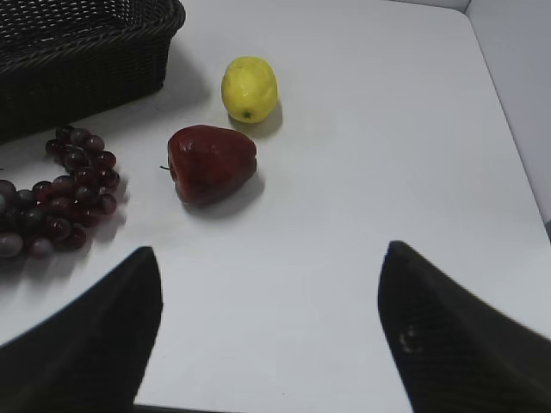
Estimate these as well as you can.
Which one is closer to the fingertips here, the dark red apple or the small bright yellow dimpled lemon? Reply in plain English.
Checking the dark red apple against the small bright yellow dimpled lemon, the one nearer my gripper is the dark red apple.
